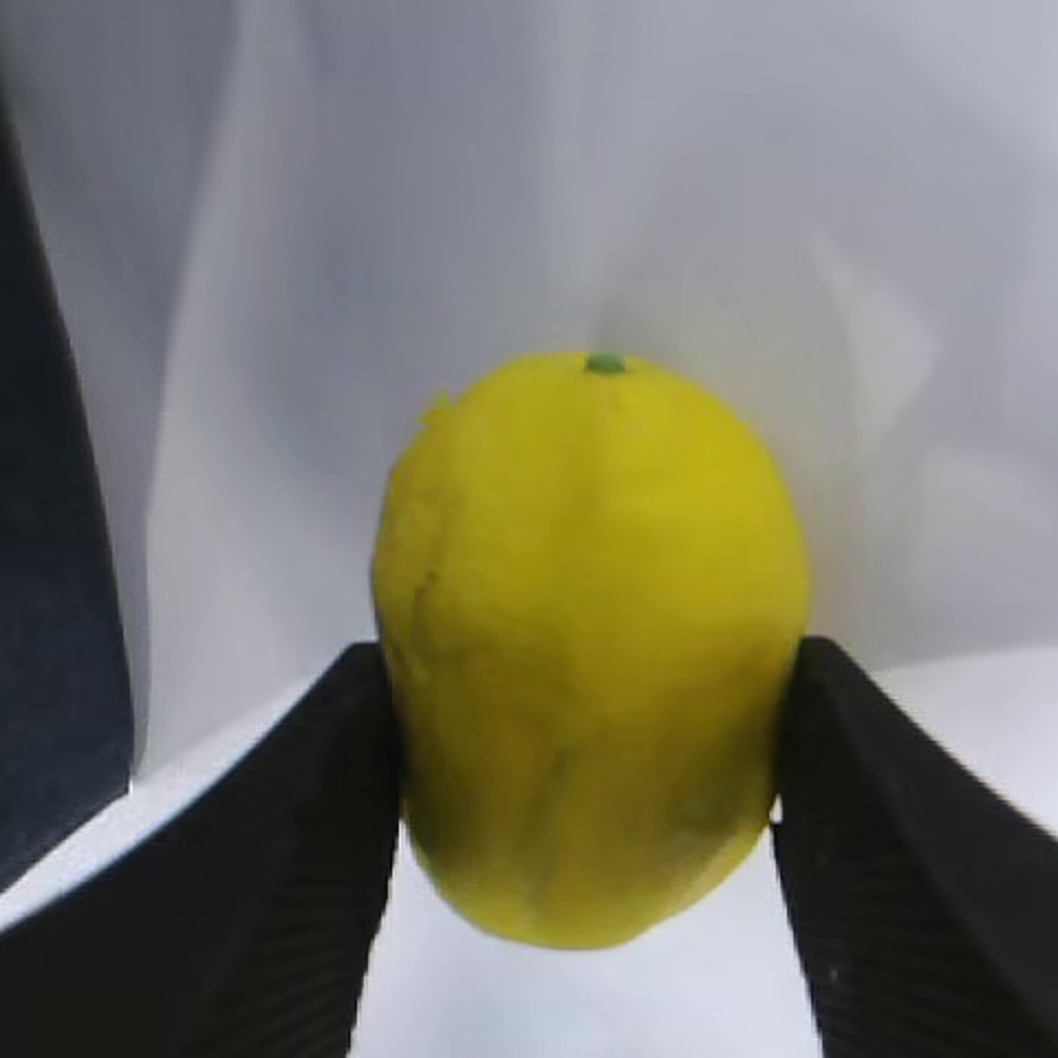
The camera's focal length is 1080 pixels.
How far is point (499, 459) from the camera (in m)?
0.107
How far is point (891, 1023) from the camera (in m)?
0.082
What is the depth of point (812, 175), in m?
0.121
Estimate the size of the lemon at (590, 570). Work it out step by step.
Actual size ≈ 6.3 cm
Edges: (590, 355), (590, 946)
Size in pixels = 946 - 355 = 591 px
